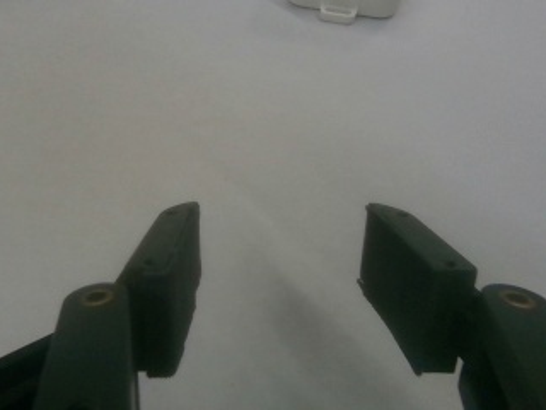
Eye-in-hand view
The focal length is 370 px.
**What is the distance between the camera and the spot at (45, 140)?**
About 17.6 cm

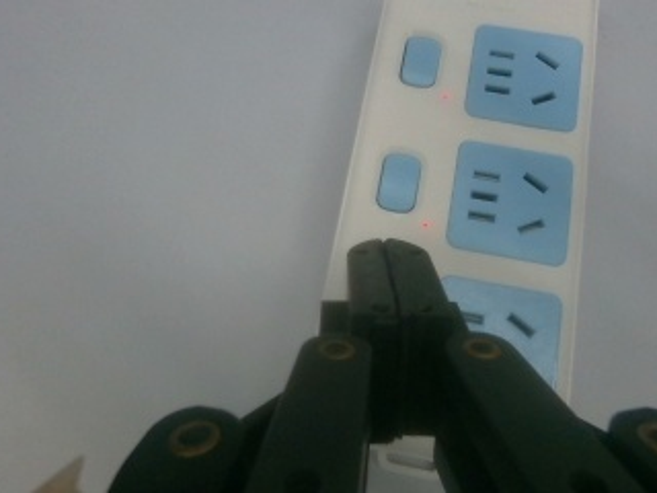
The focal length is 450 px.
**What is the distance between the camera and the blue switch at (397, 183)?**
About 13.5 cm

